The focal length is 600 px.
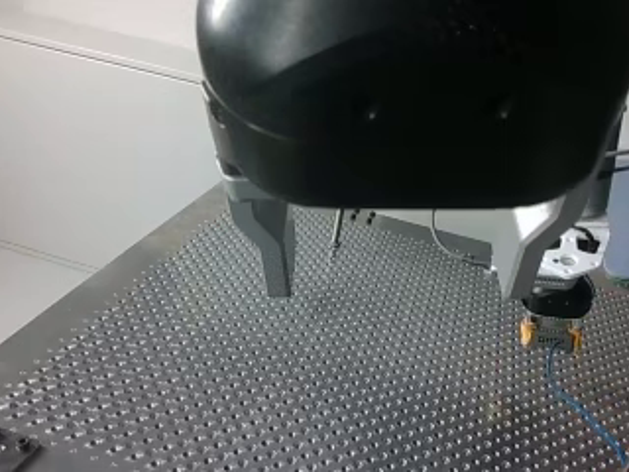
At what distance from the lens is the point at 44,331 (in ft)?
2.202

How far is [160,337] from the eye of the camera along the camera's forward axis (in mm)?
690

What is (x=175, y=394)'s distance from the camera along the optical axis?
0.612 meters

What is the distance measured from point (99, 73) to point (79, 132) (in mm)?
211

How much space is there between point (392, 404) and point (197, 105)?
1284mm

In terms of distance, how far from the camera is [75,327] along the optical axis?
68.3 centimetres

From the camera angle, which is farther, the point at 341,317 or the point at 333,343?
the point at 341,317

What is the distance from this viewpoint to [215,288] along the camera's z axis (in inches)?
31.18

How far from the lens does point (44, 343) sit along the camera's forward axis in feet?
2.146

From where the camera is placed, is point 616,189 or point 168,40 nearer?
point 616,189

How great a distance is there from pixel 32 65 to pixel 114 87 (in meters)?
0.270

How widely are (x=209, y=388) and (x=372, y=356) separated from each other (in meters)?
0.198

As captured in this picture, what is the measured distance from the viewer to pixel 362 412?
0.624 metres

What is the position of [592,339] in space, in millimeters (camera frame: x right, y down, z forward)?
(389, 144, 812)

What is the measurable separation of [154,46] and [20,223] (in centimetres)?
78.5

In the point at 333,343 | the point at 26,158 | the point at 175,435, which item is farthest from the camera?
the point at 26,158

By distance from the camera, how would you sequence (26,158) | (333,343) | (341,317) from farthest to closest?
(26,158) → (341,317) → (333,343)

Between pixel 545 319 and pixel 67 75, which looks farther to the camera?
pixel 67 75

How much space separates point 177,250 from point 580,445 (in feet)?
1.885

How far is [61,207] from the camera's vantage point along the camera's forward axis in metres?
2.037

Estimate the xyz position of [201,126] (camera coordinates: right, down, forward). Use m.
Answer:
(-0.323, -0.312, 1.751)

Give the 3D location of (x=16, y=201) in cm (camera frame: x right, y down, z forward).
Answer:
(-99.5, -11.4, 208.4)

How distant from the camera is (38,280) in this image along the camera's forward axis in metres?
2.088
